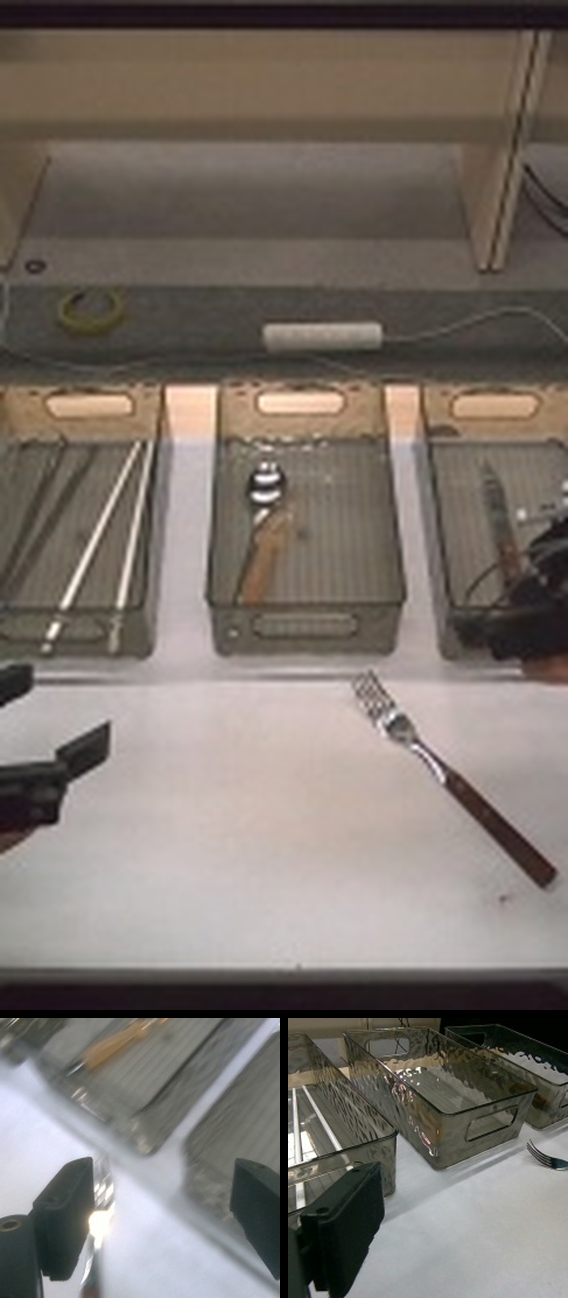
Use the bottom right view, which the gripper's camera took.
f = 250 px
### Point (561, 1252) or the fork at pixel (561, 1163), farther from camera?
The fork at pixel (561, 1163) is the more distant one.

### Say which is nearer to the lens: point (308, 1166) or point (451, 1050).
Point (308, 1166) is nearer.

### Pick the farther one: point (539, 1234) or point (297, 1101).
Point (297, 1101) is deeper.

### Point (345, 1199) is how far from the camera, in cm?
Estimated at 7.4 centimetres.

### How far apart, point to point, are point (539, 1234) and the fork at pixel (561, 1163), in cm?
I get 12.5 centimetres.

### how far away is point (345, 1199) from point (451, 1050)
Report lengths in cm.
They're about 40.9 centimetres apart.

### What's the camera's distance to point (362, 1070), in cm?
Around 37.9 centimetres.

### If you stretched a string from point (362, 1070) straight to point (561, 1252), how long would it be, in cm?
Just about 34.3 centimetres.

